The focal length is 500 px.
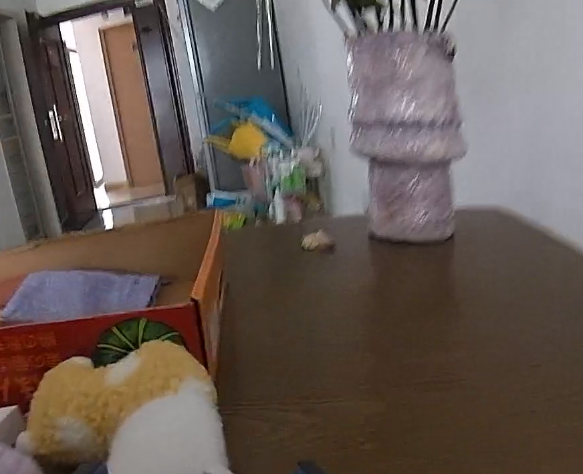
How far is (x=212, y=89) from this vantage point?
3003mm

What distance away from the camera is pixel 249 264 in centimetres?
53.8

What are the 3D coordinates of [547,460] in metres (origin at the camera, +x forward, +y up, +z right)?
(0.220, -0.107, 0.142)

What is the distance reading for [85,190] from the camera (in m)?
4.464

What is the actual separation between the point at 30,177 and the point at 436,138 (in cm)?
392.7

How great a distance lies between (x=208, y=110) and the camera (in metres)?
3.030

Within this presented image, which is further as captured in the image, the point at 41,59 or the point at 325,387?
the point at 41,59

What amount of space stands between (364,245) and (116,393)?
15.39 inches

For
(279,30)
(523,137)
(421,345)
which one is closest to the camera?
(421,345)

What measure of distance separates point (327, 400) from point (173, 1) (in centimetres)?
471.8

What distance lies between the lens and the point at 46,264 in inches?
18.91

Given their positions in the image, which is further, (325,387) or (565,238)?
(565,238)

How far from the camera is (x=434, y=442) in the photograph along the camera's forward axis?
0.245m

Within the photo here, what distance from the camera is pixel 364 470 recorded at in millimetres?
229

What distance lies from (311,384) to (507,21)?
1.956 feet

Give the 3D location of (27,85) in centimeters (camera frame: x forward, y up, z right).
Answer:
(362.7, 137.7, -208.9)

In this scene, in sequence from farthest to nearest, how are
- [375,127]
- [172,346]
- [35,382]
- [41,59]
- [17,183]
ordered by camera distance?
[41,59]
[17,183]
[375,127]
[35,382]
[172,346]

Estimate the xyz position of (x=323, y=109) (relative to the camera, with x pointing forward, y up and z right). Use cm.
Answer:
(208.0, 54.3, 15.0)

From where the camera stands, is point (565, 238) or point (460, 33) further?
point (460, 33)

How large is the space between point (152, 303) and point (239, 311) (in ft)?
0.275

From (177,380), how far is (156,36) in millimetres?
4771

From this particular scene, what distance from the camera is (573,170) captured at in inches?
21.48

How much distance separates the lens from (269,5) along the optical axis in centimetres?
283.9
